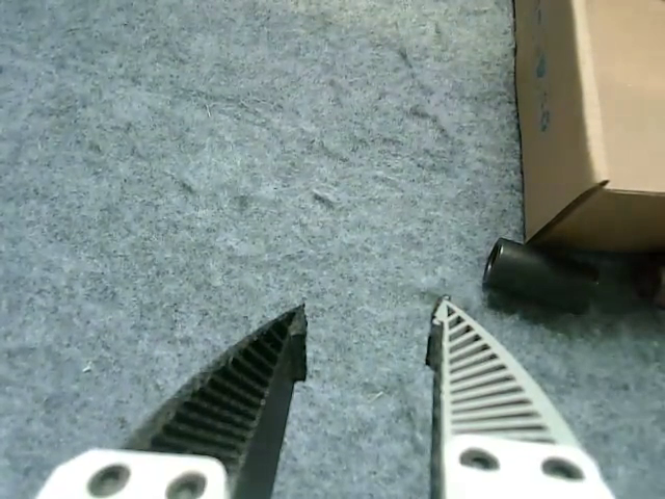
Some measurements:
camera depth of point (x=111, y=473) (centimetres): 7.4
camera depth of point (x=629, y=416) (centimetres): 15.9
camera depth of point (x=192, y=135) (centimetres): 20.1
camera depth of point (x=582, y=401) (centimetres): 16.1
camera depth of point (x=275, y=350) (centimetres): 11.3
